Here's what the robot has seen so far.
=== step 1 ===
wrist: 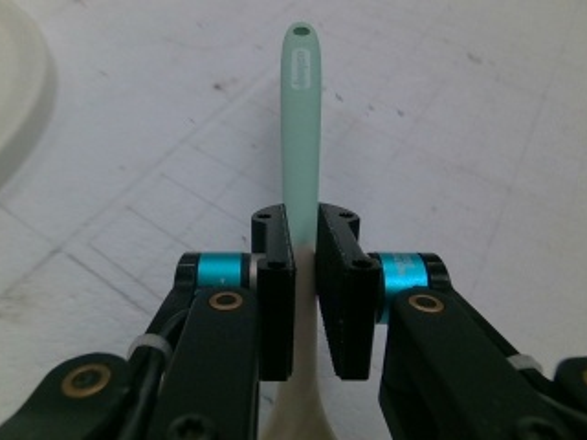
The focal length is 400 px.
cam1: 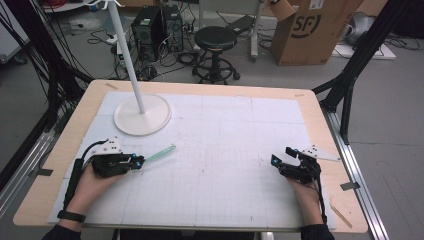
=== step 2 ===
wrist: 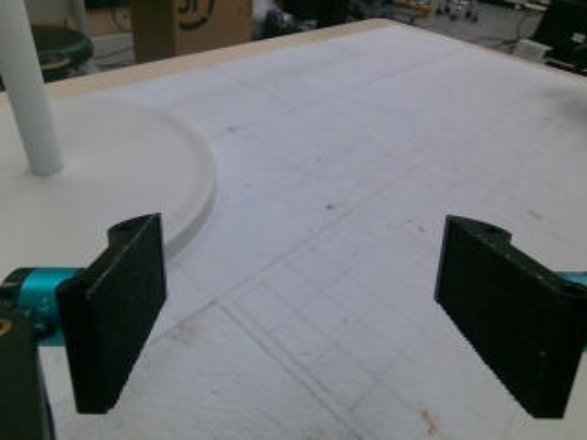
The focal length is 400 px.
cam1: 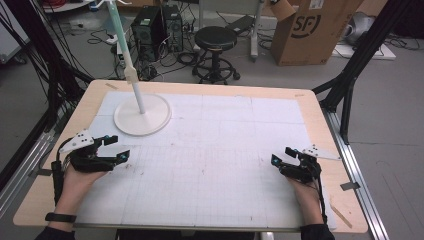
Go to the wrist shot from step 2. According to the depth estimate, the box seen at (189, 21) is 171.5 centimeters from the camera.
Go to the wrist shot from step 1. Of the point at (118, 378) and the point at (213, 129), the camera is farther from the point at (213, 129).
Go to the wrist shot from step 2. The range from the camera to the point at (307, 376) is 17.3 centimeters.
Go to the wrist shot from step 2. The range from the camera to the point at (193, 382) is 16.3 centimeters.
